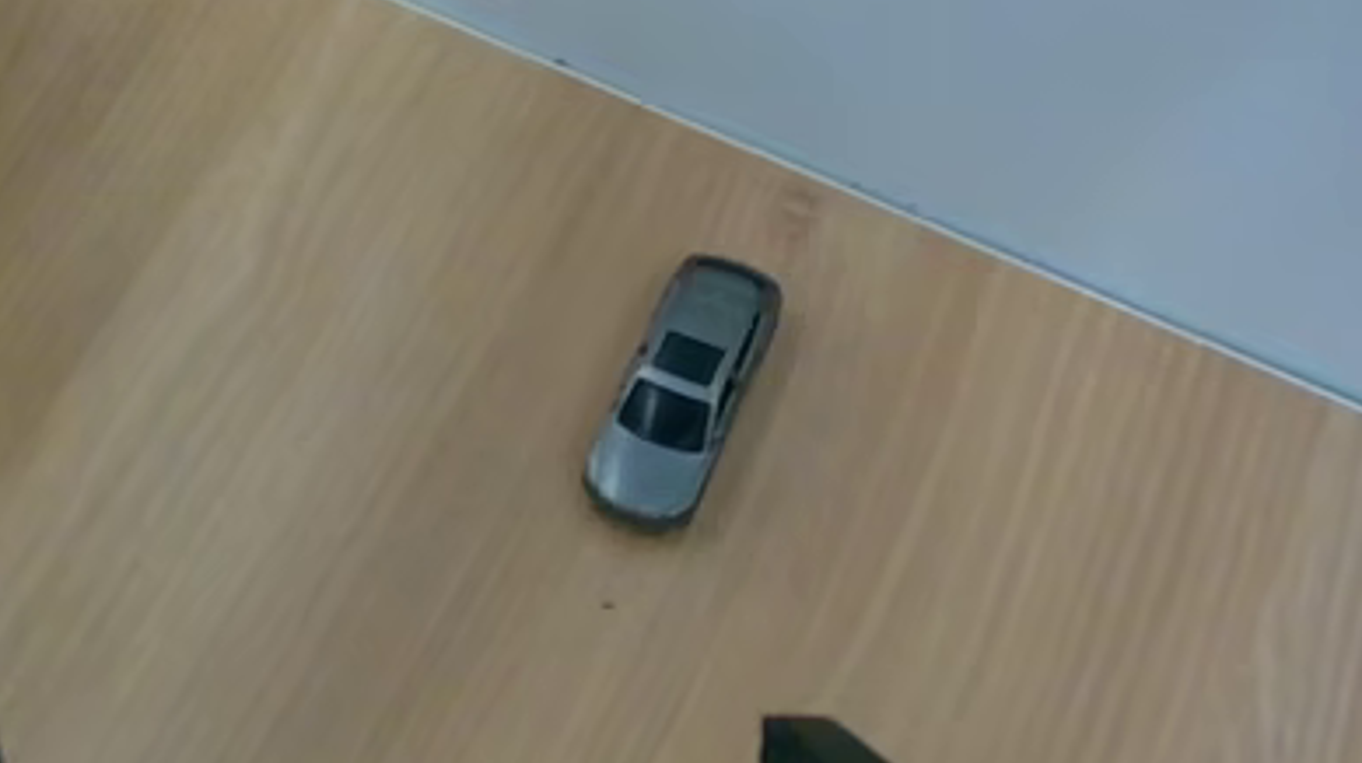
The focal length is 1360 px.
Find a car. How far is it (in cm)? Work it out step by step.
Pixel: (712, 330)
Edges: (625, 521), (738, 265)
Size in the image = √((738 − 625)² + (521 − 265)²) = 280 px
Physical size ≈ 6.4 cm
Distance from the camera = focal length × physical size / size in the image = 1360 × 6.4 / 280 = 31.1 cm
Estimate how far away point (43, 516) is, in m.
0.315
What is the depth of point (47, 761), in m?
0.294
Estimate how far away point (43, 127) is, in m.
0.353
